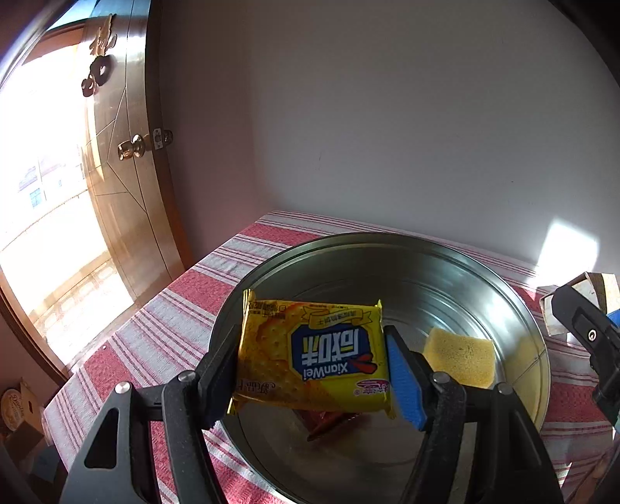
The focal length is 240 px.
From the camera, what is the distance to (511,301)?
166mm

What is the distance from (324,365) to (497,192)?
1.383 ft

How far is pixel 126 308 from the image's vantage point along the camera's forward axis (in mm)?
1402

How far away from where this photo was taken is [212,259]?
363 millimetres

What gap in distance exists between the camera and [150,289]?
874 millimetres

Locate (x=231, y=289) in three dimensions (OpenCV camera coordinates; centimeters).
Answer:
(-10.6, 2.8, 29.9)

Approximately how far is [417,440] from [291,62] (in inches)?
22.94

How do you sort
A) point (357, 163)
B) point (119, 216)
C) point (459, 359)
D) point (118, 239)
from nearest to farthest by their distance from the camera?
1. point (459, 359)
2. point (357, 163)
3. point (119, 216)
4. point (118, 239)

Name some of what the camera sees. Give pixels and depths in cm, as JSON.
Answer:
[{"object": "yellow cracker packet", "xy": [314, 359], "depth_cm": 9.5}, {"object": "wooden door", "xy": [128, 186], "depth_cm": 55.2}, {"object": "round metal tin", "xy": [512, 297], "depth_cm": 16.5}, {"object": "yellow sponge", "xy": [461, 361], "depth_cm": 15.9}, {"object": "red packet", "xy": [329, 421], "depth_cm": 13.0}]

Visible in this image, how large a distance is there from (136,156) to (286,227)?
1.575 feet

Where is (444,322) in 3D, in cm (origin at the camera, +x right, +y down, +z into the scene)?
(14.4, 6.0, 22.7)

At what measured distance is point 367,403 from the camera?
8.7 cm

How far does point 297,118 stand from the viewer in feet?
1.332

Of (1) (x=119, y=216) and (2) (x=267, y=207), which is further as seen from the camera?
(1) (x=119, y=216)

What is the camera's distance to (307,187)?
0.484 metres

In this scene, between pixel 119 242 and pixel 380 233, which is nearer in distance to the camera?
pixel 380 233

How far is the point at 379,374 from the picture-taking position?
0.308 feet

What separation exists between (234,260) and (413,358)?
1.052 feet
